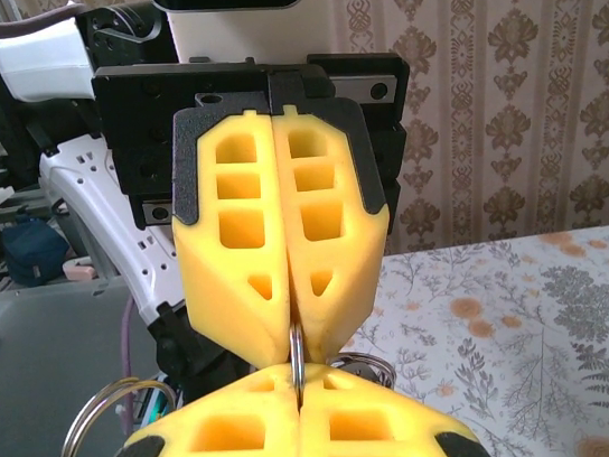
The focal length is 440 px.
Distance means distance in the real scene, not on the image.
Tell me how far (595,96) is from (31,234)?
1013mm

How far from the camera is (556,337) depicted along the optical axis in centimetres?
50.7

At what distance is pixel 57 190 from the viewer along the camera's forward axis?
0.424 m

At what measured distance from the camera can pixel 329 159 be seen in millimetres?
111

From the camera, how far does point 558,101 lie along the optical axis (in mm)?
659

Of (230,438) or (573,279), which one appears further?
(573,279)

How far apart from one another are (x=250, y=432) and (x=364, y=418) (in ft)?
0.062

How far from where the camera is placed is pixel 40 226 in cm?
87.1

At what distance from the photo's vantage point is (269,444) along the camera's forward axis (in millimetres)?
62

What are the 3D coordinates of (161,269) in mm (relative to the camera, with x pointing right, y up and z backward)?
(-140, -40, -425)

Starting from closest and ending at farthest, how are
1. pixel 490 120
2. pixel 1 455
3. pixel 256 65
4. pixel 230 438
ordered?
1. pixel 230 438
2. pixel 256 65
3. pixel 1 455
4. pixel 490 120

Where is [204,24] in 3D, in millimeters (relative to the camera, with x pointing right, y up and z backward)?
(-32, 65, -136)

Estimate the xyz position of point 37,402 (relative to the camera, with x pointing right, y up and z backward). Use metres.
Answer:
(-0.341, -0.222, -0.548)

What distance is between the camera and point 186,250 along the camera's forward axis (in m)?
0.096

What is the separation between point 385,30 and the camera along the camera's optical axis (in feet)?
2.001

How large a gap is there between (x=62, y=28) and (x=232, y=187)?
0.847 ft

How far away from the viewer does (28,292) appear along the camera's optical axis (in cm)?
78.5

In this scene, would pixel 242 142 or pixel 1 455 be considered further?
pixel 1 455

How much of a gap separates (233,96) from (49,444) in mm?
533

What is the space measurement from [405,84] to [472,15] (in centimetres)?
54.9

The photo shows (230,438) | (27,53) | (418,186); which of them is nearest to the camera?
(230,438)

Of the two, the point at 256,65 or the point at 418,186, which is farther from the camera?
the point at 418,186

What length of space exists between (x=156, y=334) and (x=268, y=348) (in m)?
0.366
